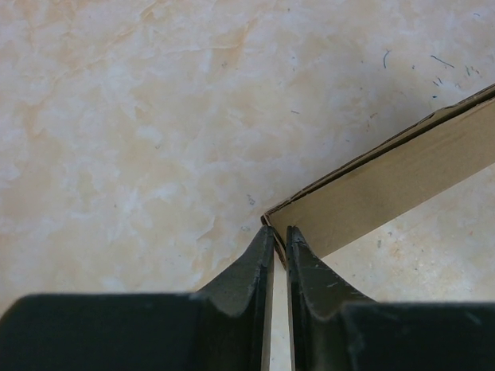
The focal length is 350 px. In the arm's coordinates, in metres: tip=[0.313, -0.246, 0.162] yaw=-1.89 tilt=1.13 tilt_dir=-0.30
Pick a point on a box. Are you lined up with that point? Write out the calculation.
Box: at (477, 130)
Where the gripper would land if lowered vertically: (285, 259)
Gap right in the image ≈ 0.098 m
Gap up in the image ≈ 0.054 m
Image right, in the arm's axes = (cos(yaw), sin(yaw)) = (cos(-1.89), sin(-1.89)) = (-0.314, -0.949)
Image up, in the arm's axes = (-sin(yaw), cos(yaw)) = (0.949, -0.314)
Move = gap right × image right + gap up × image up = 0.098 × (-0.314, -0.949) + 0.054 × (0.949, -0.314) = (0.020, -0.110) m
Goal = tip + move = (0.313, -0.246) + (0.020, -0.110) = (0.333, -0.356) m
Distance to move = √(0.020² + (-0.110)²) = 0.112 m
Lined up (within 0.02 m)? 0.112 ≥ 0.02, so no
